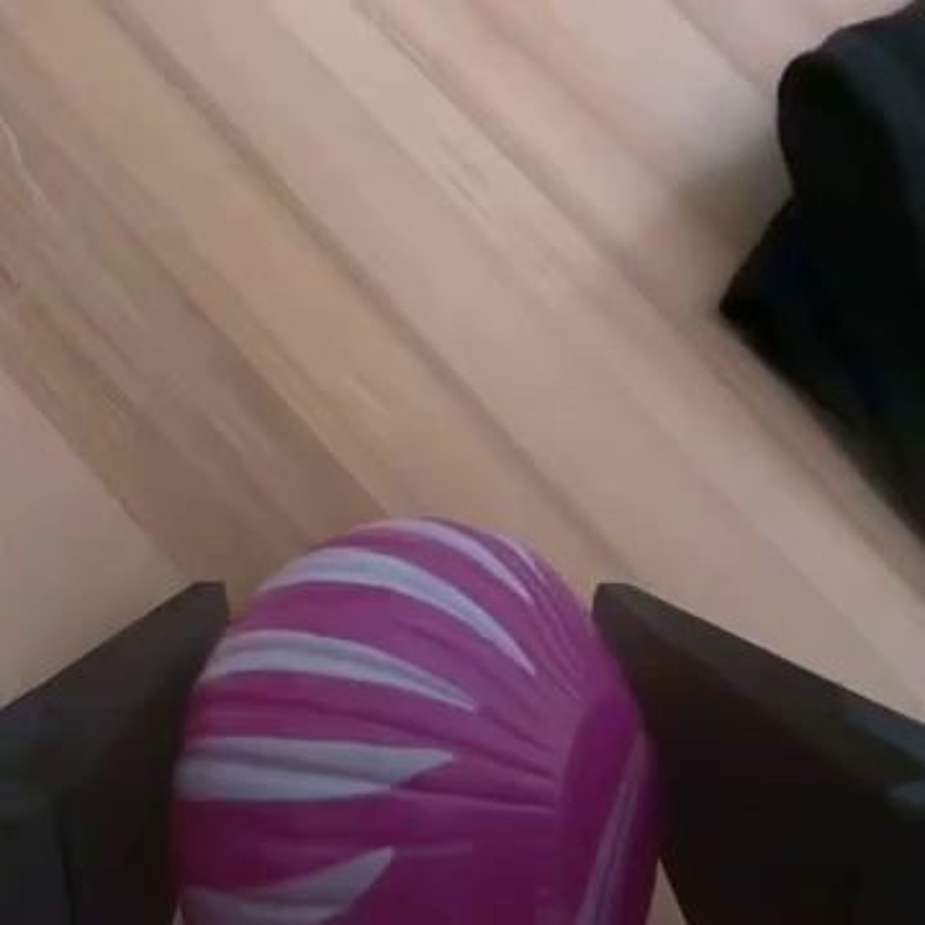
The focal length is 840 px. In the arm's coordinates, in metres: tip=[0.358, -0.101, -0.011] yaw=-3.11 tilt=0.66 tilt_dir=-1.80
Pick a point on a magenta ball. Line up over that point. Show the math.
Magenta ball: pixel (414, 784)
Going straight down, the gripper lands at: (425, 609)
Gap right in the picture ≈ -0.012 m
Gap up in the picture ≈ -0.019 m
Picture right, in the arm's axes = (cos(yaw), sin(yaw)) = (cos(-3.11), sin(-3.11)) = (-1.000, -0.032)
Picture up, in the arm's axes = (-sin(yaw), cos(yaw)) = (0.032, -1.000)
Move = gap right · picture right + gap up · picture up = -0.012 · (-1.000, -0.032) + (-0.019) · (0.032, -1.000) = (0.011, 0.019) m
Goal = tip + move = (0.358, -0.101) + (0.011, 0.019) = (0.369, -0.082) m
Length of the move = √(0.011² + 0.019²) = 0.022 m
Lined up to begin with (within 0.02 m)? 0.022 ≥ 0.02, so no
